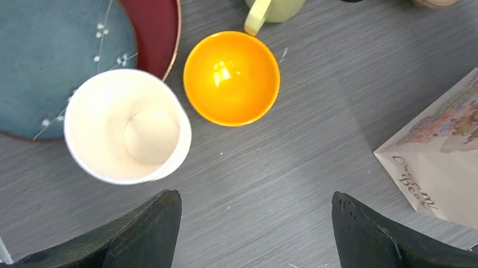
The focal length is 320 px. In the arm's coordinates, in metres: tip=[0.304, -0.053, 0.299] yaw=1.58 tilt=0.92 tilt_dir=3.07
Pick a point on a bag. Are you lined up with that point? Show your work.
Bag: pixel (455, 159)
Going straight down, the gripper lands at: (234, 178)
Gap right in the image: about 0.205 m
Gap up in the image: about 0.022 m
Image right, in the arm's axes = (cos(yaw), sin(yaw)) = (cos(1.58), sin(1.58)) = (-0.009, 1.000)
Image up, in the arm's axes = (-sin(yaw), cos(yaw)) = (-1.000, -0.009)
Move = gap right * image right + gap up * image up = 0.205 * (-0.009, 1.000) + 0.022 * (-1.000, -0.009) = (-0.024, 0.205) m
Goal = tip + move = (0.304, -0.053) + (-0.024, 0.205) = (0.280, 0.152) m
Distance to move = sqrt((-0.024)^2 + 0.205^2) = 0.206 m
Lined up (within 0.02 m)? 0.206 >= 0.02, so no
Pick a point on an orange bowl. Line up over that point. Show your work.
Orange bowl: pixel (232, 73)
Going straight down, the gripper lands at: (234, 178)
Gap right in the image: about -0.006 m
Gap up in the image: about 0.135 m
Image right, in the arm's axes = (cos(yaw), sin(yaw)) = (cos(1.58), sin(1.58)) = (-0.009, 1.000)
Image up, in the arm's axes = (-sin(yaw), cos(yaw)) = (-1.000, -0.009)
Move = gap right * image right + gap up * image up = -0.006 * (-0.009, 1.000) + 0.135 * (-1.000, -0.009) = (-0.135, -0.007) m
Goal = tip + move = (0.304, -0.053) + (-0.135, -0.007) = (0.169, -0.060) m
Distance to move = sqrt((-0.135)^2 + (-0.007)^2) = 0.135 m
Already lined up (within 0.02 m)? 0.135 >= 0.02, so no
